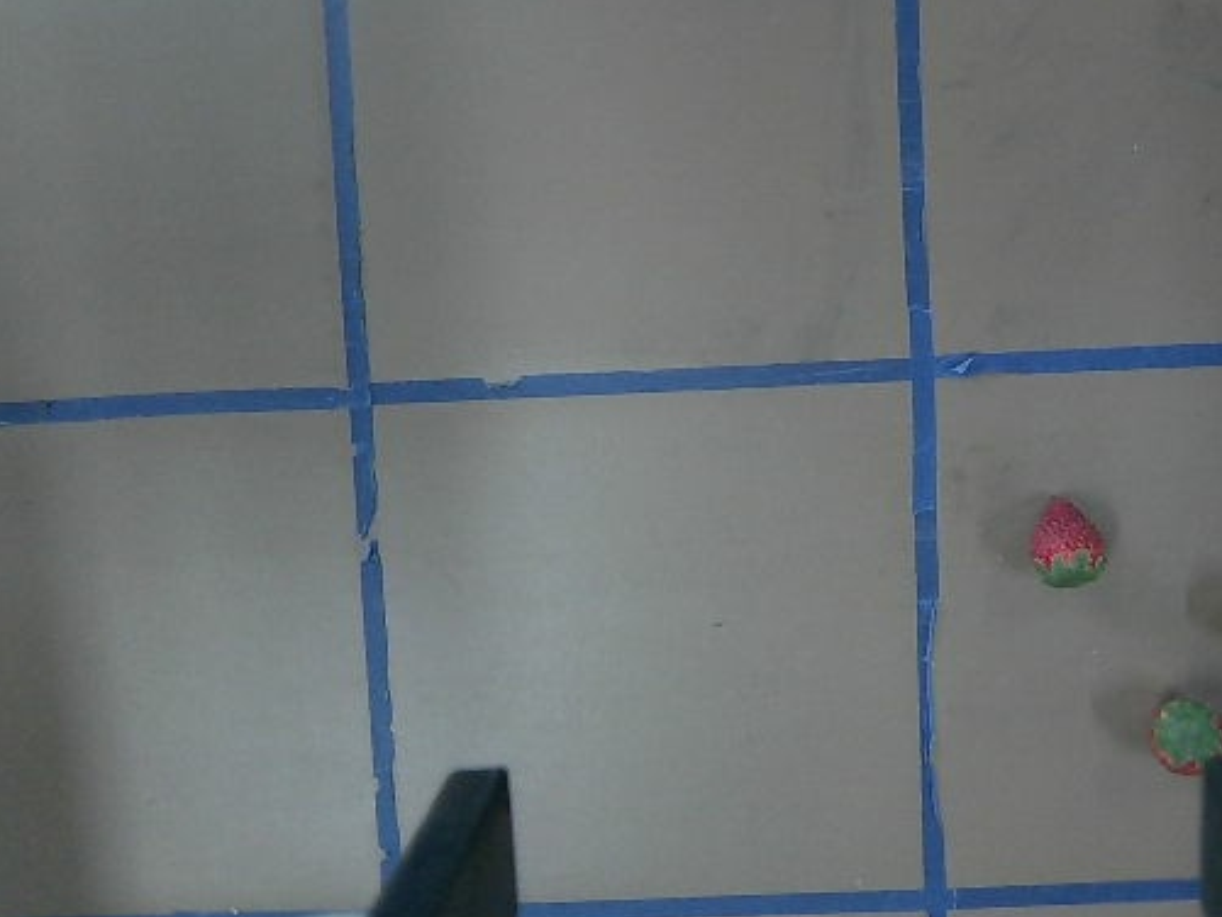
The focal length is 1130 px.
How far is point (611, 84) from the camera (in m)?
0.48
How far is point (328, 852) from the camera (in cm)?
50.5
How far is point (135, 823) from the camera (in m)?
0.51
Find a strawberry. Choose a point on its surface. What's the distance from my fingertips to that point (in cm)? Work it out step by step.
Where the fingertips would meet: at (850, 789), depth ≈ 16.0 cm
Strawberry: at (1067, 542), depth ≈ 46.6 cm
Forward = object depth - fingertip depth = 46.6 - 16.0 = 30.6 cm
Right of the fingertips ≈ 11.2 cm
Down from the fingertips ≈ 0.8 cm
Distance = √(forward² + right² + down²) = √(30.6² + 11.2² + 0.8²) = 32.6 cm
